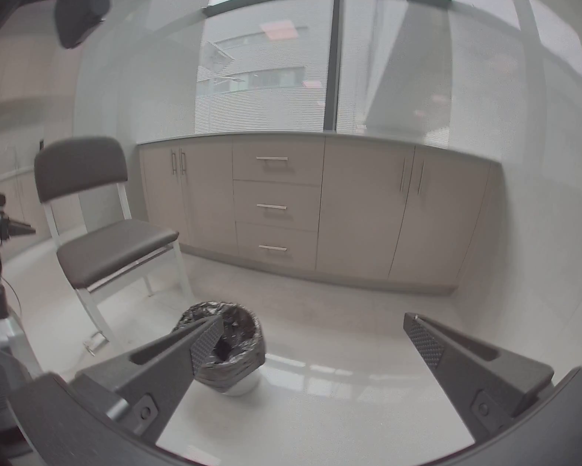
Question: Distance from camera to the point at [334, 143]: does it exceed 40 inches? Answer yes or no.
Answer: no

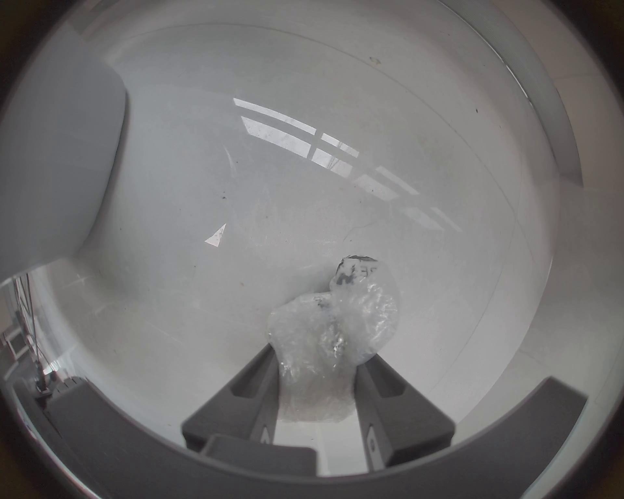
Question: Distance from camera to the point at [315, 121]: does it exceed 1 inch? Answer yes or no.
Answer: yes

